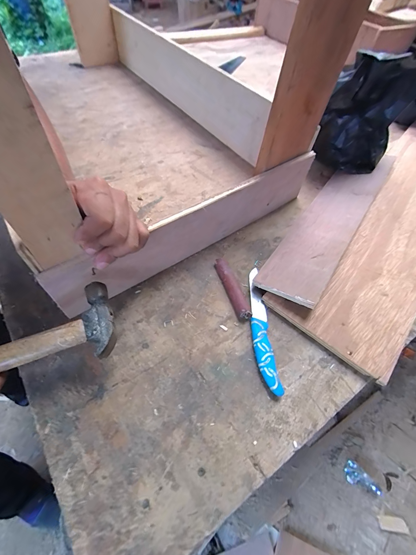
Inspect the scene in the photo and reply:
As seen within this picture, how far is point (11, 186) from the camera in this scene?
0.201 meters

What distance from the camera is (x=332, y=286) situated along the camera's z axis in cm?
38.2

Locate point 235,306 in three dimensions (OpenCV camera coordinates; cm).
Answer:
(3.9, 4.1, 36.6)

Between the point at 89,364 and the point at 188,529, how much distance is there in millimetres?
195

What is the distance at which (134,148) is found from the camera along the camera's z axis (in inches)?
22.73

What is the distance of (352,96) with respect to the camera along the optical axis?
0.449 meters

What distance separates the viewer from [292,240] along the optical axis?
420 mm

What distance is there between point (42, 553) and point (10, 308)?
930mm

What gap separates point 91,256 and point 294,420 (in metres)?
0.296

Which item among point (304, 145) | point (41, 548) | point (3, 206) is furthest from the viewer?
point (41, 548)

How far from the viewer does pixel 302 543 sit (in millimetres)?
791

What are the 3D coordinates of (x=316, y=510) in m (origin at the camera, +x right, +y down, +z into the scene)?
(0.355, 0.759, 0.844)

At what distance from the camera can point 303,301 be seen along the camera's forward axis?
343 mm

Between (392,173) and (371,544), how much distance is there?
1.087 metres

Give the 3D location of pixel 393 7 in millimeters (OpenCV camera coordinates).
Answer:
(796, -1158, 1110)

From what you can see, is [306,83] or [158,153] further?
[158,153]

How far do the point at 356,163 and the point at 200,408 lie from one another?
0.541 meters

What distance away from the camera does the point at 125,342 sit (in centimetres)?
33.3

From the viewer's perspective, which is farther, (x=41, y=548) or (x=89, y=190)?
(x=41, y=548)

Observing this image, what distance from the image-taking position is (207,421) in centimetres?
28.9

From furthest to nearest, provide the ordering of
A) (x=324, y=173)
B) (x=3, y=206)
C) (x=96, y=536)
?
(x=324, y=173) > (x=96, y=536) > (x=3, y=206)

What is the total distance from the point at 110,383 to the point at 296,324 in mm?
248

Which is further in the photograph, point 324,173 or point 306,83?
point 324,173
